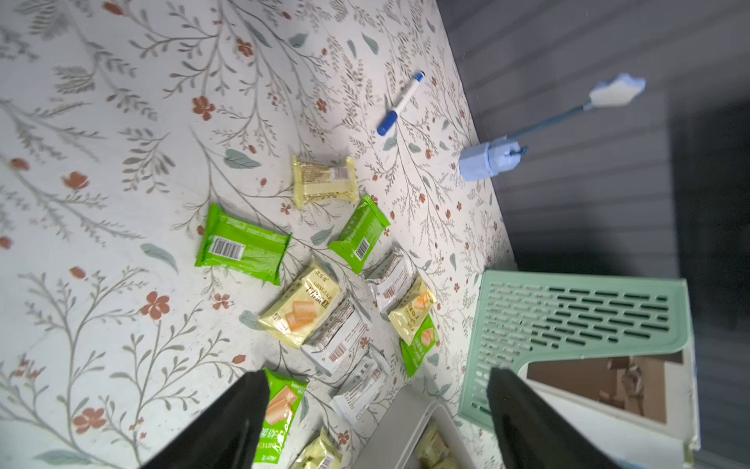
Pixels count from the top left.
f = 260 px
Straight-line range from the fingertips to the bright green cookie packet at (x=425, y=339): 33.2 centimetres.
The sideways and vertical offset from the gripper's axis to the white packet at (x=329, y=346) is 5.0 centimetres left and 14.9 centimetres down.
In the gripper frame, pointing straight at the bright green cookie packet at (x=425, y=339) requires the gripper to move down.
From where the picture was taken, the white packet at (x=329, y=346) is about 29.4 centimetres away.
